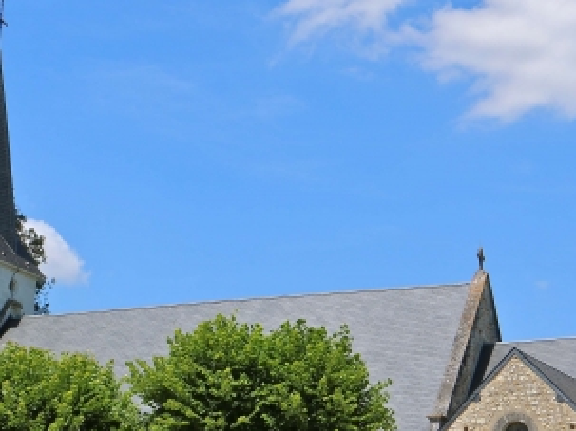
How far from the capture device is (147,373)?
26.3 meters

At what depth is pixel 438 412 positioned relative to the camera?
32407 mm

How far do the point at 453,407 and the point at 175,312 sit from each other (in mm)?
10978

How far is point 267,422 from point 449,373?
33.0 ft

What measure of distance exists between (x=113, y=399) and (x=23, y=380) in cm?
216

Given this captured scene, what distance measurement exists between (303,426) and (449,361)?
32.8ft

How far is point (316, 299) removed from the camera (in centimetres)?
3878

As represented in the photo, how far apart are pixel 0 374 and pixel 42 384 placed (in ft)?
4.52

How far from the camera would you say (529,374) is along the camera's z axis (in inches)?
1138

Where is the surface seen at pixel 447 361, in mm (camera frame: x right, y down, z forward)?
(4362, 4026, 34307)

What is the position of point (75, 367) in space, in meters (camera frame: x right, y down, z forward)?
(-5.09, 3.64, 29.18)

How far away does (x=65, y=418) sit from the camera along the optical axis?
27392mm

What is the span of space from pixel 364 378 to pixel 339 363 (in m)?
0.61

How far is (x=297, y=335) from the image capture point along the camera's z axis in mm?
26599

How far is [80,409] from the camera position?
27916mm

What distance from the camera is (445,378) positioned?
33.5 metres

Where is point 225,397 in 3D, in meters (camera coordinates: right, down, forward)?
(-1.28, 3.71, 25.01)

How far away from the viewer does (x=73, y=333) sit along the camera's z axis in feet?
135
